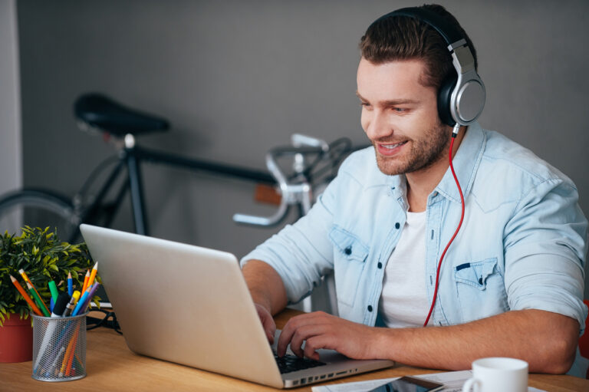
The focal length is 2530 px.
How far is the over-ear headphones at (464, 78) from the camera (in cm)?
412.5
